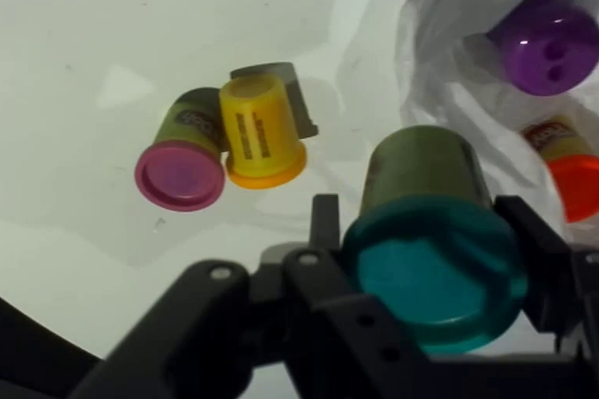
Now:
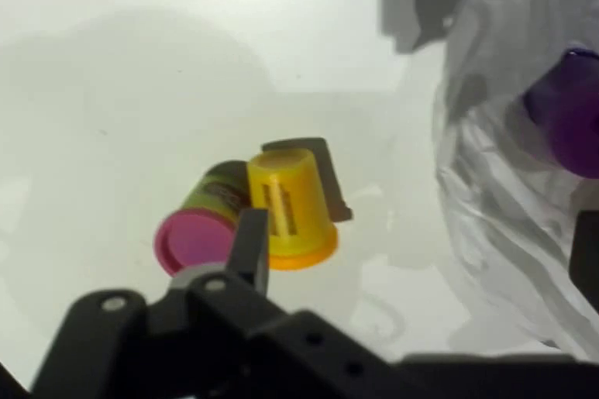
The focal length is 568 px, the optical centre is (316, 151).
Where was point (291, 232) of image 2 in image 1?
[264, 155]
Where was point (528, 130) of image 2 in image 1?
[485, 47]
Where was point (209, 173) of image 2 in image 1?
[181, 100]
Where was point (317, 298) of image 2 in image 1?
[288, 205]
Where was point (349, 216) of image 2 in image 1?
[315, 132]
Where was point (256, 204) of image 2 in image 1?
[230, 133]
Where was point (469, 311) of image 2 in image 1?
hidden
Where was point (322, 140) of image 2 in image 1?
[290, 64]
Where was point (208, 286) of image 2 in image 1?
on the gripper
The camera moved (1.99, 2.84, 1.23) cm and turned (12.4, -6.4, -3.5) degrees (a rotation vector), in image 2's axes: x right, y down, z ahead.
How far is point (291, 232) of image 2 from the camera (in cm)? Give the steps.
Match in image 1: (264, 155)
Lens distortion: small
Without the rotation = (264, 155) rotated by (-12.4, 6.4, 3.5) degrees = (323, 279)
Disparity in y = 279 - 232 = 47 px
Pixels from centre = 279 - 151 = 128 px
Depth = (focal length × move down - pixels from centre × move ahead) / disparity = (568 × 2.84 - 128 × 1.23) / 47 = (1613.12 - 157.44) / 47 = 1455.68 / 47 = 31.0 cm
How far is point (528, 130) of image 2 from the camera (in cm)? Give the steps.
Match in image 1: (485, 47)
Lens distortion: small
Without the rotation = (485, 47) rotated by (-12.4, 6.4, 3.5) degrees = (556, 182)
Disparity in y = 182 - 130 = 52 px
Pixels from centre = 182 - 151 = 31 px
Depth = (focal length × move down - pixels from centre × move ahead) / disparity = (568 × 2.84 - 31 × 1.23) / 52 = (1613.12 - 38.13) / 52 = 1574.99 / 52 = 30.3 cm
